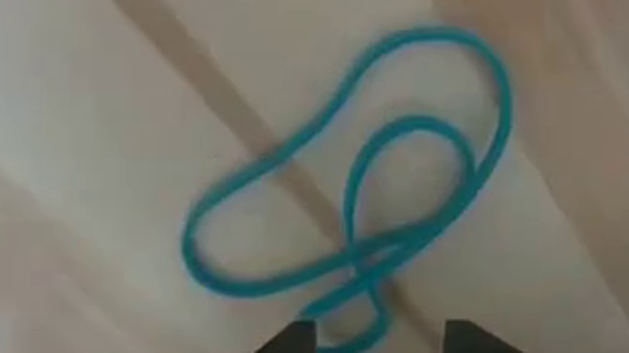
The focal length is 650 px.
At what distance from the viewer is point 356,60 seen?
0.118m

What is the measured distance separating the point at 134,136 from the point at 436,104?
0.058 m

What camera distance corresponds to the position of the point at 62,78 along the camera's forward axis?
0.121 m

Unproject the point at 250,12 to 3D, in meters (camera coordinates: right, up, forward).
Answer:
(-0.011, 0.028, 0.114)

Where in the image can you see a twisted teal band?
[348,198]

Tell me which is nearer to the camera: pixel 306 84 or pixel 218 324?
pixel 306 84

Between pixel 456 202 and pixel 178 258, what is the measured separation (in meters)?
0.061

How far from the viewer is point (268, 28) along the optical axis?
4.53 inches

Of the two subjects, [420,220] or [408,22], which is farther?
[420,220]

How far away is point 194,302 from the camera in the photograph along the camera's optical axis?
148mm

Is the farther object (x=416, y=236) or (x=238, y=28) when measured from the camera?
(x=416, y=236)

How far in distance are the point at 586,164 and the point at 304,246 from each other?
2.33 inches

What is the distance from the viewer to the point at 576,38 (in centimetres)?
11.4

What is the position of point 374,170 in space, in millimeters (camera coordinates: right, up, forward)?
(12, 1, 129)

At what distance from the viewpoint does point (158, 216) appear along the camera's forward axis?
0.136m

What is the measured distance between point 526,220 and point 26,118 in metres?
0.101

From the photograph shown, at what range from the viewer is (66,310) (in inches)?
5.94

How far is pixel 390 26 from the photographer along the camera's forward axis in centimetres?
11.4
